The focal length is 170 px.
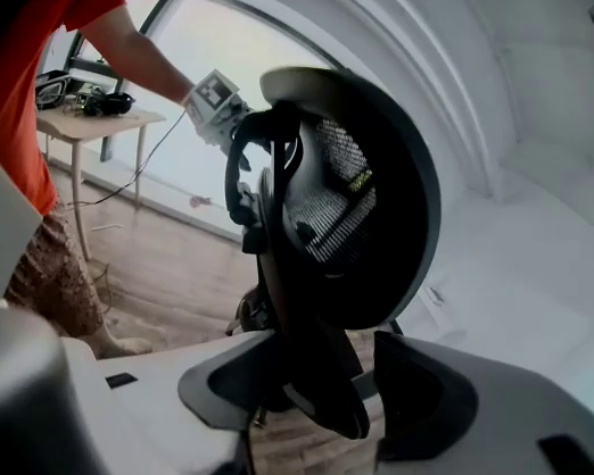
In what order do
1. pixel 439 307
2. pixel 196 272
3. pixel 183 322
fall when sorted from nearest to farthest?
pixel 183 322, pixel 196 272, pixel 439 307

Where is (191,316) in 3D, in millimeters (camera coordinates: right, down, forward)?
(-633, 456, 903)

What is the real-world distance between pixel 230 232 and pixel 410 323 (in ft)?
7.600

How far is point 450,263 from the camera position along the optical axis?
1589mm

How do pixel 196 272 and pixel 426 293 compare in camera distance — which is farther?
pixel 426 293

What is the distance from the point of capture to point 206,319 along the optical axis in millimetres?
934

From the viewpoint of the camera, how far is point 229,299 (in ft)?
3.705

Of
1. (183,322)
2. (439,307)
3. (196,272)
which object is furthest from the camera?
(439,307)

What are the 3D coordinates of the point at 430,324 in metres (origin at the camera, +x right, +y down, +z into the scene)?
(1.542, 1.036, 1.510)

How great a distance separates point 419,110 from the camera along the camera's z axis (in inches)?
42.79

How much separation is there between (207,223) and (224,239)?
21.5cm

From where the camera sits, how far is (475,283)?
125.7 cm

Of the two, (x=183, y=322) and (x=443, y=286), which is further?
(x=443, y=286)

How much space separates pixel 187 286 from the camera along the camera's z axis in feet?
3.399

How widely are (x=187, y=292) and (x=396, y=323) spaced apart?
90.31 inches

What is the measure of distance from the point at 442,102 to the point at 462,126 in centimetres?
29.7

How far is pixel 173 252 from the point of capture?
116.6 cm

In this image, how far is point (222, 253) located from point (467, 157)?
8.677 feet

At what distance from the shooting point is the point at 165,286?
947mm

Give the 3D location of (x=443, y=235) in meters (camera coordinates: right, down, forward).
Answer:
(1.899, -0.035, 1.766)

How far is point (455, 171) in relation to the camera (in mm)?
1456

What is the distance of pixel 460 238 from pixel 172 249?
2975mm

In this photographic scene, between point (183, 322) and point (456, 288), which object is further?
point (456, 288)
